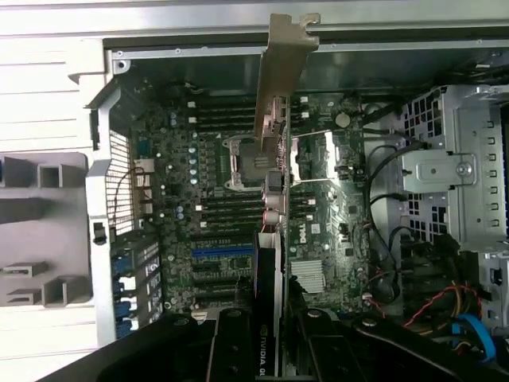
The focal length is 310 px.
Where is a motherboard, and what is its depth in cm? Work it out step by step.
Pixel: (200, 196)
Opposite edges: (141, 200), (363, 199)
Size in pixels = sqrt((363 - 141)**2 + (200 - 199)**2) = 222 px
True size ~ 29.7 cm
Distance from the camera = focal length * true size / size in pixels = 310 * 29.7 / 222 = 41.5 cm
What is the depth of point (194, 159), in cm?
41.8
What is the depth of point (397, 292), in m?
0.418
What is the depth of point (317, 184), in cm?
42.7
